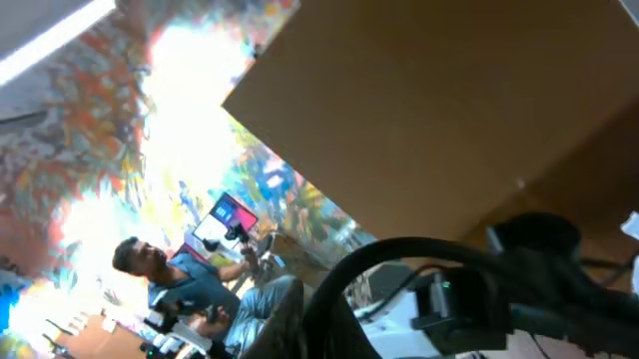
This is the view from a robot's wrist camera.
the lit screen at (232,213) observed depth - 2.49 m.
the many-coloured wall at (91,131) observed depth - 2.42 m.
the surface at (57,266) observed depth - 2.88 m.
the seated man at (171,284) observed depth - 1.66 m.
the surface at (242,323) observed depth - 1.72 m.
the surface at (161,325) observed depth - 1.36 m.
